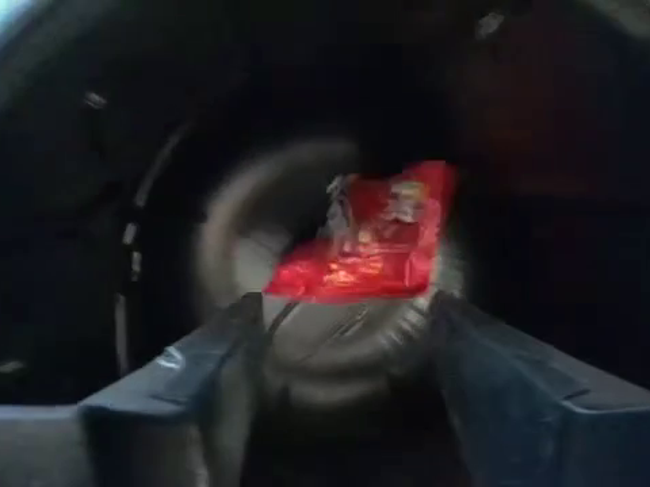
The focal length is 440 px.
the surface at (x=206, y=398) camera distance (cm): 6.2
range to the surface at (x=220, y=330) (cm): 8.4
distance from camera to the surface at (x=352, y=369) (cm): 19.4
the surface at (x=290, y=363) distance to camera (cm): 18.9
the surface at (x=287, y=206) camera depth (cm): 20.2
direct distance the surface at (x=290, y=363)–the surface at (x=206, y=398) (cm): 13.1
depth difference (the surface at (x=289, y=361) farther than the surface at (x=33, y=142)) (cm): 9.5
